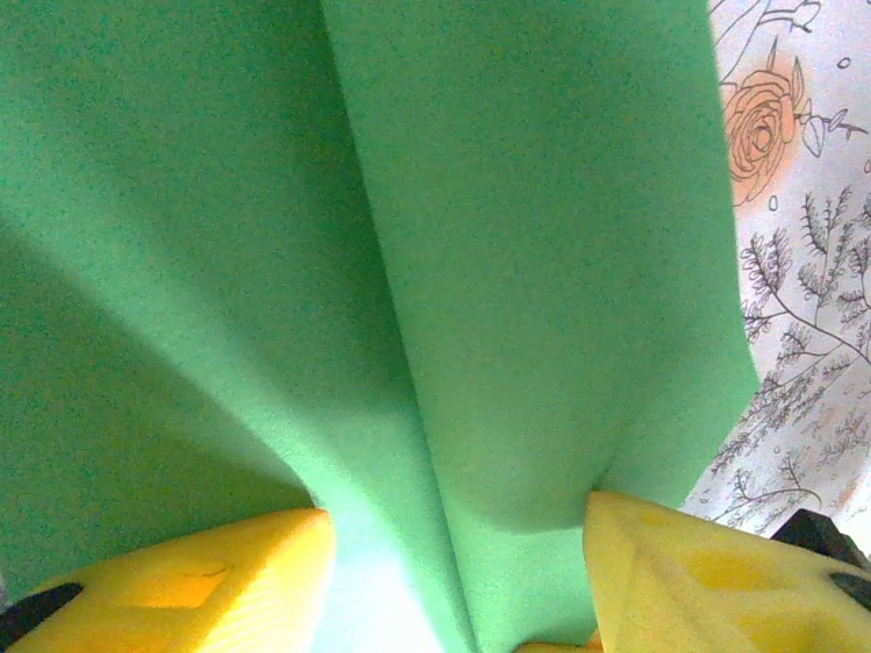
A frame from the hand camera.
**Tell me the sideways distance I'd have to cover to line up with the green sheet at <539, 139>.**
Right: 0.012m

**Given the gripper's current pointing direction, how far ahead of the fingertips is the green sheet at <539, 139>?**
0.011m

